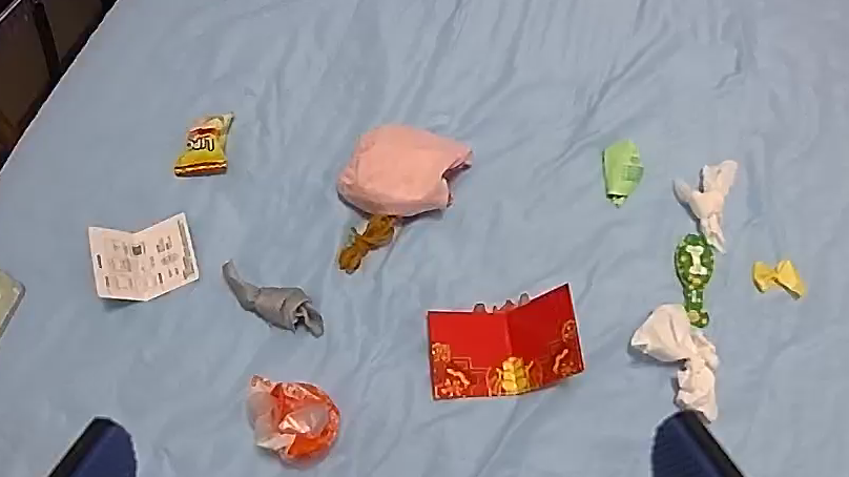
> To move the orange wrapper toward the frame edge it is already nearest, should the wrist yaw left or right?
right
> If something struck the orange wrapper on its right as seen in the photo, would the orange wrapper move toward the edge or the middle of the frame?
the edge
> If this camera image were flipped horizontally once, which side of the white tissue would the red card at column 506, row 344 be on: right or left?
right
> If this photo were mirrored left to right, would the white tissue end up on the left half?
yes
